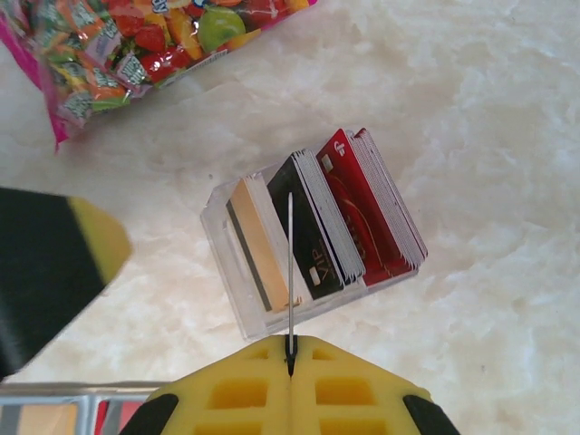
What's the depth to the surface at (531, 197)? ~299 millimeters.
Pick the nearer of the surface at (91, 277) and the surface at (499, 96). The surface at (91, 277).
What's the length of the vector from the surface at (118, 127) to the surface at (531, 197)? ~353 millimeters.
